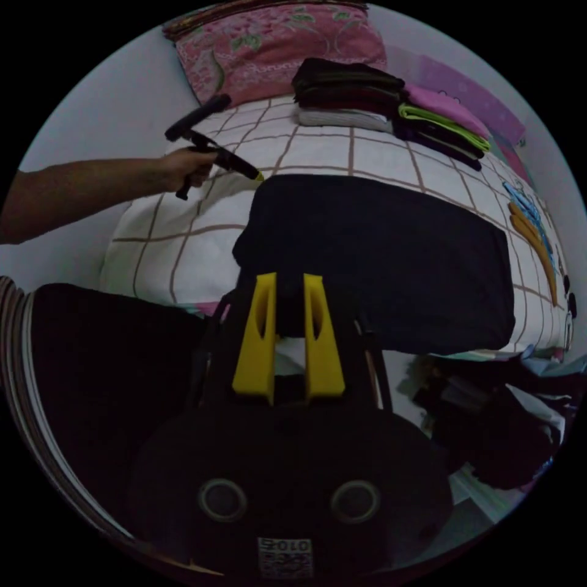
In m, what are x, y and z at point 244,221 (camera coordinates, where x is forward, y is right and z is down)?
(0.362, -0.116, -0.183)

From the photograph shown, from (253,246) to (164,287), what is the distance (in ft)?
0.847

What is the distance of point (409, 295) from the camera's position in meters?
0.280

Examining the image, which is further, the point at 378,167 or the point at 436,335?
the point at 378,167

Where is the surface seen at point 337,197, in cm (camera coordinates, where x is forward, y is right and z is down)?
(33.9, 9.7, -23.4)

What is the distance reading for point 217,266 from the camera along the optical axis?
0.347m

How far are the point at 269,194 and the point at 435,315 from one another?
0.449 meters

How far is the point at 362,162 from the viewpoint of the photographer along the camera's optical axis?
37.8cm

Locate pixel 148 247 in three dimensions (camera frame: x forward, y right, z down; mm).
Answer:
(385, -433, -159)

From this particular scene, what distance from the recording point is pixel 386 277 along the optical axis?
0.291 m

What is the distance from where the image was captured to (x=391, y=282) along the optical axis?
0.945 feet

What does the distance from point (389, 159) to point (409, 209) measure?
0.778ft

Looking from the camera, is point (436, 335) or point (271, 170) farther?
point (271, 170)

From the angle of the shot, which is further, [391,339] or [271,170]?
[271,170]

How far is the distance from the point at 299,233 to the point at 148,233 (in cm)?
48.1

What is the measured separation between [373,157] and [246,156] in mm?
407

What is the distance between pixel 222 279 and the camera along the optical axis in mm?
341

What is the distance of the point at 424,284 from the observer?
0.917 ft

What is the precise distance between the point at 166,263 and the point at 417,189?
28.02 inches

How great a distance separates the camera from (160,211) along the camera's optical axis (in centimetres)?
40.5

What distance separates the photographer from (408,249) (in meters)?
0.297
